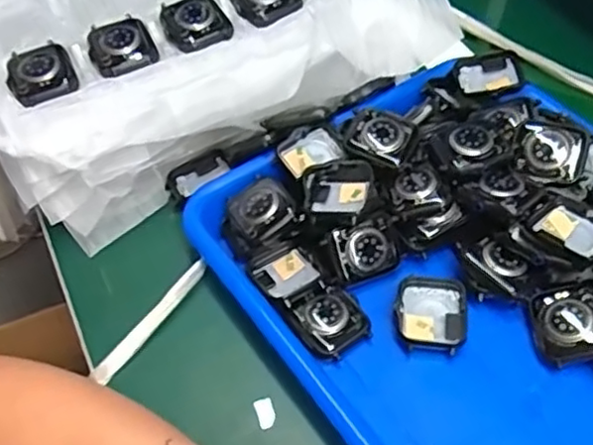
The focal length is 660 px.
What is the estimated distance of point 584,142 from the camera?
0.385 m

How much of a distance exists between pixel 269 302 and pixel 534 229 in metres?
0.155

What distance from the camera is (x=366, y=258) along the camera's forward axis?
376 mm

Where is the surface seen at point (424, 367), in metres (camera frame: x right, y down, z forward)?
(0.070, 0.079, 0.352)

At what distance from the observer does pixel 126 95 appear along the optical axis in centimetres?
39.4

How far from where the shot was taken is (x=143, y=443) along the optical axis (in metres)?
0.267

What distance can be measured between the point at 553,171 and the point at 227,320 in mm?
208

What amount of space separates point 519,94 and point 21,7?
33.1 centimetres

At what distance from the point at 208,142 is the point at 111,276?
0.354ft

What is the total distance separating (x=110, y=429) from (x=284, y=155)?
0.203 meters

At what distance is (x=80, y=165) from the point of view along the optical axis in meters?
0.389

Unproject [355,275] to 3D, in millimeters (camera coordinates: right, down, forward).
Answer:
(34, 31, 376)

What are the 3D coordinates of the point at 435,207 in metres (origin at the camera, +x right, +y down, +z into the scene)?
(0.081, -0.007, 0.386)

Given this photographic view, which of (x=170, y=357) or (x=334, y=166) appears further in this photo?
(x=334, y=166)

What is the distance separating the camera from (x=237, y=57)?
1.328 feet

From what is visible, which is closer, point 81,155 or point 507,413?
point 507,413

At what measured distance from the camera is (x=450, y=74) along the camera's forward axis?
1.509 feet

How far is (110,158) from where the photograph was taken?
0.395 meters

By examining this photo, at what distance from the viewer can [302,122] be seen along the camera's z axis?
0.417 metres

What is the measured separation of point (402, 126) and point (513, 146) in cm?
6.7
